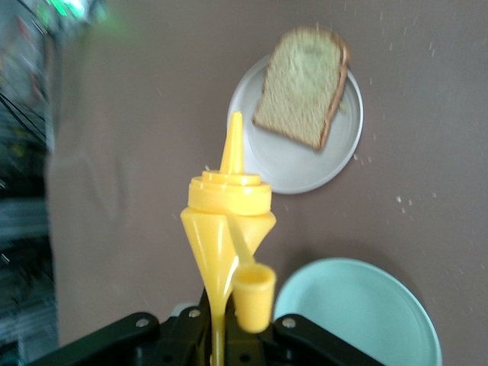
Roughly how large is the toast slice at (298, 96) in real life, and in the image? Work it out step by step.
True size ≈ 13.9 cm
Edge pixels: (285, 135), (323, 29)
Apparent size = √((323 - 285)² + (135 - 29)²) = 113 px
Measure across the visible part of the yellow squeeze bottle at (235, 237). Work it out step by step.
True size ≈ 3.8 cm
Edge pixels: (191, 247), (270, 230)
Apparent size = √((270 - 191)² + (247 - 230)²) = 81 px
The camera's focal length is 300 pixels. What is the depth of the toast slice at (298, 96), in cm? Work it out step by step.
Depth = focal length × true size / apparent size = 300 × 13.9 / 113 = 36.9 cm
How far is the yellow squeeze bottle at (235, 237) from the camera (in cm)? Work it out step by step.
Depth = focal length × true size / apparent size = 300 × 3.8 / 81 = 14.1 cm
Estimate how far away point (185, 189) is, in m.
0.53
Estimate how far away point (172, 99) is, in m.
0.55
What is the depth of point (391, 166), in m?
0.37
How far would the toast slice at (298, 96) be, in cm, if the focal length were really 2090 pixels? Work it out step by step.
Depth = focal length × true size / apparent size = 2090 × 13.9 / 113 = 257.1 cm
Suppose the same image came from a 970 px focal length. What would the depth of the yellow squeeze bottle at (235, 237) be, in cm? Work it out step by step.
Depth = focal length × true size / apparent size = 970 × 3.8 / 81 = 45.5 cm
